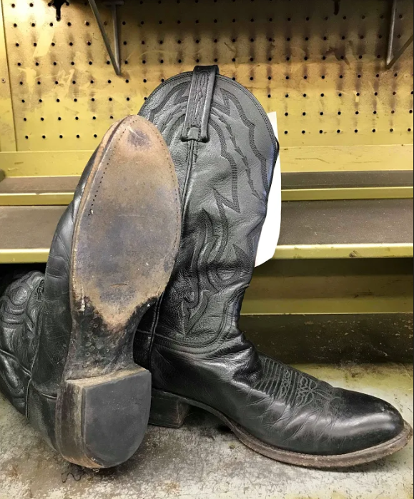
From where the picture was taken, the white price tag is about 599 millimetres away.
The rubber heel located at (104,417) is at a depth of 483 millimetres.
Looking at the boot shaft located at (213,200) and pixel (294,195), the one further back is pixel (294,195).
Seen from the camera, the leather pull tab lies at a depth of 559 millimetres.
The camera is separated from the worn leather sole located at (115,293) by 472 millimetres.
